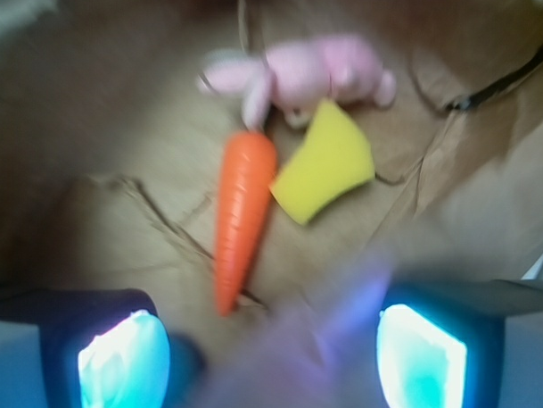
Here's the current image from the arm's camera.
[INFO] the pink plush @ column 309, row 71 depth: 136 millimeters
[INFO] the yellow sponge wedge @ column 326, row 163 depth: 146 millimeters
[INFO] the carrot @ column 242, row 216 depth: 151 millimeters
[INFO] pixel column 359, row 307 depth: 166 millimeters
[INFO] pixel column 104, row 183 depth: 168 millimeters
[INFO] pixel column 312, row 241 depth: 171 millimeters
